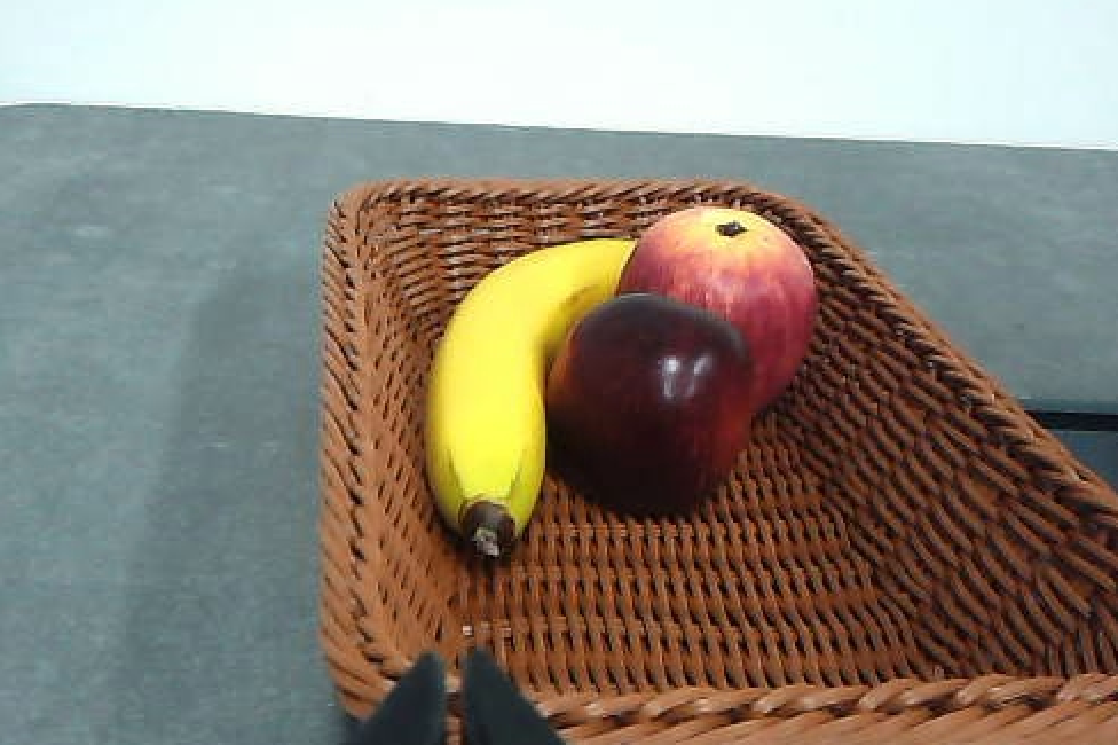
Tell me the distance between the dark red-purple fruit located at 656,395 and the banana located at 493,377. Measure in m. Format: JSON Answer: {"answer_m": 0.051}
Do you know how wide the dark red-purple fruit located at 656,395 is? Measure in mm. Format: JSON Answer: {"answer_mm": 59}
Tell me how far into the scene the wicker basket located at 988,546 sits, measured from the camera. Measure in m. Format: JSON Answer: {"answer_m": 0.276}
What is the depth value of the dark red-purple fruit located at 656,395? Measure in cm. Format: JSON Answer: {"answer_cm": 29.8}
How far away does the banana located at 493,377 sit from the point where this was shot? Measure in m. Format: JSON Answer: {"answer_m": 0.319}
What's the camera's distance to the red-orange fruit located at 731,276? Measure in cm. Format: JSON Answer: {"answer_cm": 33.7}
